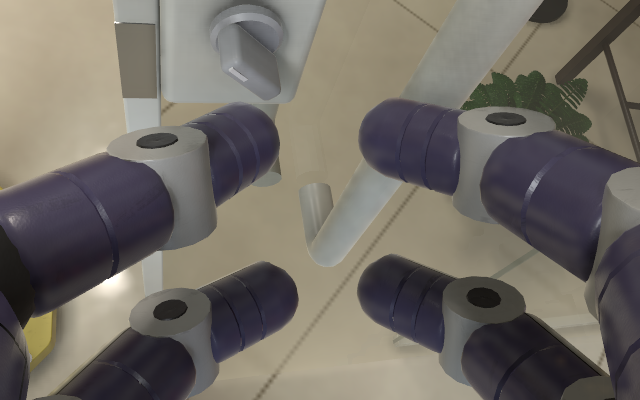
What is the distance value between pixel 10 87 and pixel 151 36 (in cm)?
134.1

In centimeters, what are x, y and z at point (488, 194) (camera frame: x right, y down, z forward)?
(4.3, -0.1, 14.8)

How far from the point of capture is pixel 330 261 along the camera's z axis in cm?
37.9

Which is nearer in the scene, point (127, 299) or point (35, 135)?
point (127, 299)

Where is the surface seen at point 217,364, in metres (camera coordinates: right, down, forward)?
(-0.034, 0.054, 0.192)

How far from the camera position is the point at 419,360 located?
1.330 metres

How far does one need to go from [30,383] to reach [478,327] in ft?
3.854

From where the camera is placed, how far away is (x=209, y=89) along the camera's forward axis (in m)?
0.276

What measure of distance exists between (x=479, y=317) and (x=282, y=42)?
0.479 feet

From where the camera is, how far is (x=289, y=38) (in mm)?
252

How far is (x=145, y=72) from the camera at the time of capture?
10.48 inches

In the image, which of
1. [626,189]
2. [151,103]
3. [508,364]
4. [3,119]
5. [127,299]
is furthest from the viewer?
[3,119]

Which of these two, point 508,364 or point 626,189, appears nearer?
point 626,189

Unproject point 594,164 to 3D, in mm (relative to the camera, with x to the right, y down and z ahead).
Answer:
(60, -8, 126)

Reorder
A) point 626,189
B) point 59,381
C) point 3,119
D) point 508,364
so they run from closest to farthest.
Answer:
point 626,189 < point 508,364 < point 59,381 < point 3,119

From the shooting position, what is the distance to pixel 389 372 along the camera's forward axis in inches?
51.24

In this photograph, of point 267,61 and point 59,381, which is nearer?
point 267,61

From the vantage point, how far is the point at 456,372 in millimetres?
185

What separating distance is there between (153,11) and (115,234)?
135 millimetres

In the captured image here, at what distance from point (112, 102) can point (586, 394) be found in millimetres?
1446

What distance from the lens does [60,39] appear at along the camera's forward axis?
1481 mm

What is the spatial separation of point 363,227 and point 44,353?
1.018m

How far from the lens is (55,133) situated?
136.5 cm
